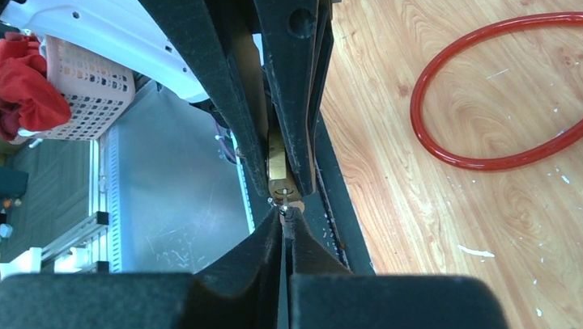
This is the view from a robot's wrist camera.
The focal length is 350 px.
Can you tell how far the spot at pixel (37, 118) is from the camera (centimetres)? 67.4
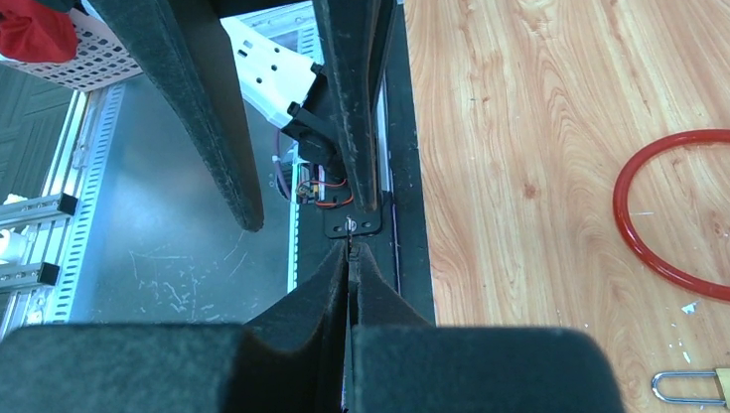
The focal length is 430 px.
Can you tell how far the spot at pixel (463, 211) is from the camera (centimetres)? 47.1
